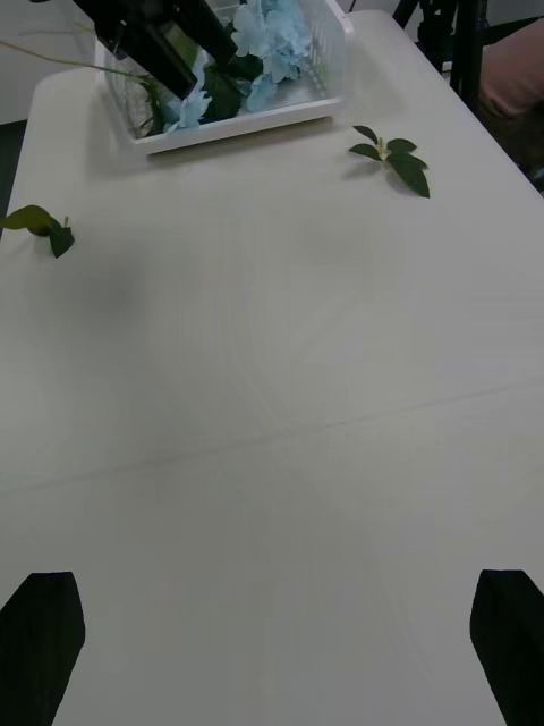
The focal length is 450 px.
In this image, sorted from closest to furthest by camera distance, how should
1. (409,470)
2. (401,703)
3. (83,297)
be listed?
(401,703), (409,470), (83,297)

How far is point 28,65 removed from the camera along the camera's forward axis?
2.051 metres

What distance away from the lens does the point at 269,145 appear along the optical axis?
2.258ft

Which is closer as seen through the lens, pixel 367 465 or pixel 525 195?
pixel 367 465

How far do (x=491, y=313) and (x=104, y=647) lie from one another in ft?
1.576

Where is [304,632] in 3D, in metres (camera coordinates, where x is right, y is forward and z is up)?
(0.029, 0.339, -0.206)

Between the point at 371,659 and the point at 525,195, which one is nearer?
the point at 371,659

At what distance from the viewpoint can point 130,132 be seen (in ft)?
2.271

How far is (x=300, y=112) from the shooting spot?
666 millimetres

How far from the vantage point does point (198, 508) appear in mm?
399

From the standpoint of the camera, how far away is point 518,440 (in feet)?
1.314

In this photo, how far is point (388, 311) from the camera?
494mm

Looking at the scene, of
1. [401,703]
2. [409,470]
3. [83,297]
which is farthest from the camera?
[83,297]

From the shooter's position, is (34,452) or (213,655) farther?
(34,452)

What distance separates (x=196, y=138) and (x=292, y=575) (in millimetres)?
610

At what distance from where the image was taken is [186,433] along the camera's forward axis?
44.0 cm

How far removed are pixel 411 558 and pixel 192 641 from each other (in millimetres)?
186

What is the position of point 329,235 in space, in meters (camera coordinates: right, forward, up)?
(0.080, 0.568, 0.165)

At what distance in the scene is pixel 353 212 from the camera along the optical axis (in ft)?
1.921

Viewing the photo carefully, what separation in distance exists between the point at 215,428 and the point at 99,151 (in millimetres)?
557

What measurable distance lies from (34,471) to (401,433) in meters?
0.358

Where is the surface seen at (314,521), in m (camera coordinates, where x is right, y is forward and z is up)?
(0.041, 0.382, -0.135)

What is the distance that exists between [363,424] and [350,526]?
0.096 metres
